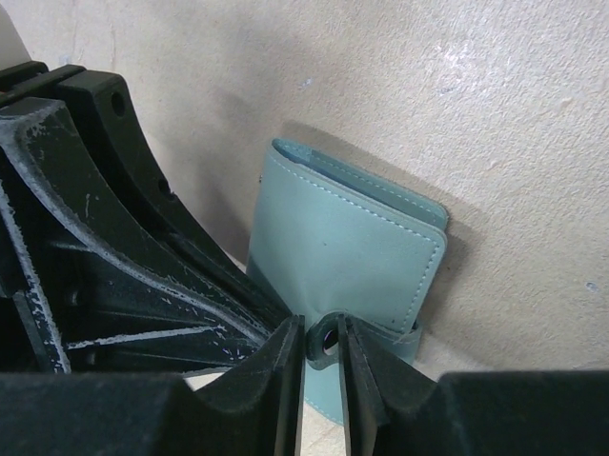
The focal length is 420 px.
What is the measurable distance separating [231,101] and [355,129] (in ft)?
0.213

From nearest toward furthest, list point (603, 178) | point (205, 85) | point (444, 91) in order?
point (603, 178)
point (444, 91)
point (205, 85)

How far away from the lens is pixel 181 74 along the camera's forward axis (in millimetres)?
201

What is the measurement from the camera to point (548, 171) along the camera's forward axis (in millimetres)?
113

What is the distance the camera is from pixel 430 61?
12.7cm

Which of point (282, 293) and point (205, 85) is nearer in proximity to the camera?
point (282, 293)

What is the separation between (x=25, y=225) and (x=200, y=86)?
4.23 inches

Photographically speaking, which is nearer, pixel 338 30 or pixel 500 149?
pixel 500 149

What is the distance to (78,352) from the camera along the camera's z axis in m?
0.145

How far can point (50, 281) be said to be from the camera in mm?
126

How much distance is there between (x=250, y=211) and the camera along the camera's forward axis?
0.639ft

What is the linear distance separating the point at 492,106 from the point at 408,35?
1.38 inches

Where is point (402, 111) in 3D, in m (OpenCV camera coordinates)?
(0.033, -0.039, 0.137)

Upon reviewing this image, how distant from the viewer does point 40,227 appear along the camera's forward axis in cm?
11.8

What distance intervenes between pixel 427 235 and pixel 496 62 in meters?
0.054

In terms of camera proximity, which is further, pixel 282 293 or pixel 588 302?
pixel 282 293

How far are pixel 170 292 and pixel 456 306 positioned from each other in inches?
3.79

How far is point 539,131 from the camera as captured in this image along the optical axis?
11.2 cm

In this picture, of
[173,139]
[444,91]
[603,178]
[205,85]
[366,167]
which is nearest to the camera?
[603,178]

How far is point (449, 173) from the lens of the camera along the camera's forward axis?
0.432 feet

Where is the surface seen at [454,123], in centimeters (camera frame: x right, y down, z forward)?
(4.7, -3.3, 12.7)

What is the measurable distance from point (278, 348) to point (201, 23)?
0.490 feet

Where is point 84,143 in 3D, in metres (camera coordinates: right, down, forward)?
(-0.068, -0.026, 0.132)
